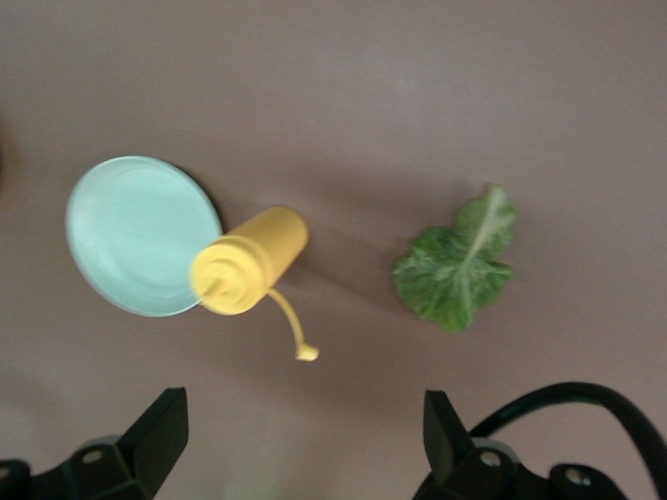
Told to pick the object farther right in the photo, which should the robot choose: the yellow squeeze bottle at x=237, y=270 or the green lettuce leaf?
The green lettuce leaf.
A curtain drawn across the picture starting from the left side would cover which first, the green lettuce leaf or the yellow squeeze bottle at x=237, y=270?
The yellow squeeze bottle.
For the quickest grab of the mint green plate at x=140, y=221, should the gripper parked at the right or left edge of the picture be used?
Left.
